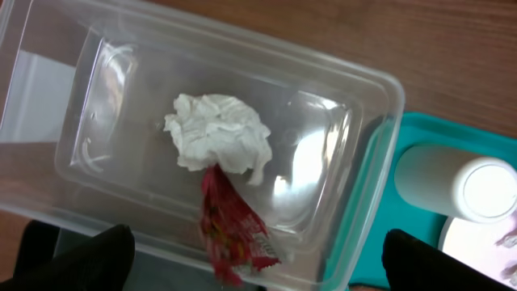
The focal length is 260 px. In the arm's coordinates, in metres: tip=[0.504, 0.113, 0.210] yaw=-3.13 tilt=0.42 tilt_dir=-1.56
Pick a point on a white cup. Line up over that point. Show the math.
White cup: pixel (455, 182)
Spot straight below the gripper: (258, 172)
Error right in the picture ≈ 0.165 m
Error up in the picture ≈ 0.001 m
Picture right, in the arm's axes = (cos(yaw), sin(yaw)) = (cos(-3.13), sin(-3.13)) = (-1.000, -0.012)
Picture up, in the arm's axes = (-sin(yaw), cos(yaw)) = (0.012, -1.000)
Move = error right · picture right + error up · picture up = 0.165 · (-1.000, -0.012) + 0.001 · (0.012, -1.000) = (-0.165, -0.003) m
New position = tip + move = (0.504, 0.113) + (-0.165, -0.003) = (0.339, 0.110) m
Distance to move = √((-0.165)² + (-0.003)²) = 0.165 m
Lined up already (within 0.02 m)? 0.165 ≥ 0.02, so no
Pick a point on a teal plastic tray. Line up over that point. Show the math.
Teal plastic tray: pixel (424, 129)
Spot straight below the gripper: (258, 172)
Error right in the picture ≈ 0.189 m
Error up in the picture ≈ 0.048 m
Picture right, in the arm's axes = (cos(yaw), sin(yaw)) = (cos(-3.13), sin(-3.13)) = (-1.000, -0.012)
Picture up, in the arm's axes = (-sin(yaw), cos(yaw)) = (0.012, -1.000)
Move = error right · picture right + error up · picture up = 0.189 · (-1.000, -0.012) + 0.048 · (0.012, -1.000) = (-0.188, -0.050) m
New position = tip + move = (0.504, 0.113) + (-0.188, -0.050) = (0.316, 0.063) m
Distance to move = √((-0.188)² + (-0.050)²) = 0.195 m
Lined up already (within 0.02 m)? 0.195 ≥ 0.02, so no
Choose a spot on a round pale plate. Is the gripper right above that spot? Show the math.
Round pale plate: pixel (471, 239)
Spot straight below the gripper: (258, 172)
Error right in the picture ≈ 0.244 m
Error up in the picture ≈ -0.078 m
Picture right, in the arm's axes = (cos(yaw), sin(yaw)) = (cos(-3.13), sin(-3.13)) = (-1.000, -0.012)
Picture up, in the arm's axes = (-sin(yaw), cos(yaw)) = (0.012, -1.000)
Move = error right · picture right + error up · picture up = 0.244 · (-1.000, -0.012) + (-0.078) · (0.012, -1.000) = (-0.245, 0.075) m
New position = tip + move = (0.504, 0.113) + (-0.245, 0.075) = (0.259, 0.188) m
Distance to move = √((-0.245)² + 0.075²) = 0.256 m
Lined up (within 0.02 m)? 0.256 ≥ 0.02, so no
